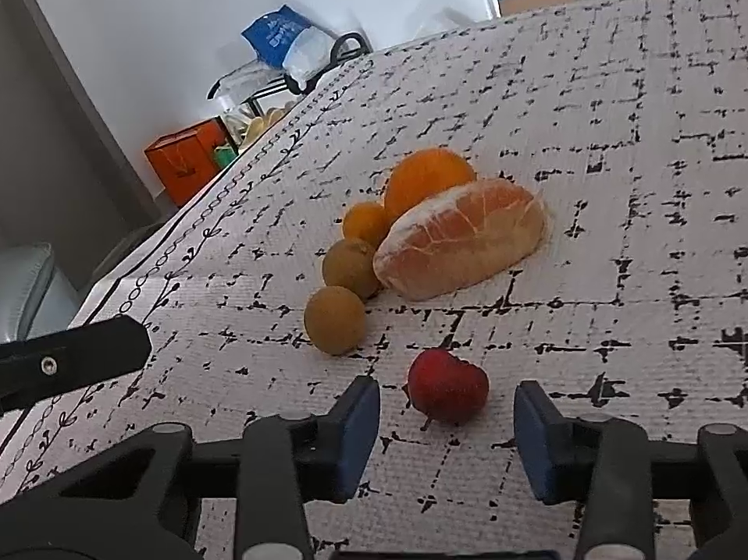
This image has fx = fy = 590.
- How much is the width of the small red fruit @ (448, 390)? Measure in inches.
= 1.0
- How far into the scene is the small red fruit @ (448, 390), counting from the camera? Measure in inches.
= 6.7
- From this vantage point, how far off is the brownish fruit @ (335, 327)? Measure in inches.
= 8.6
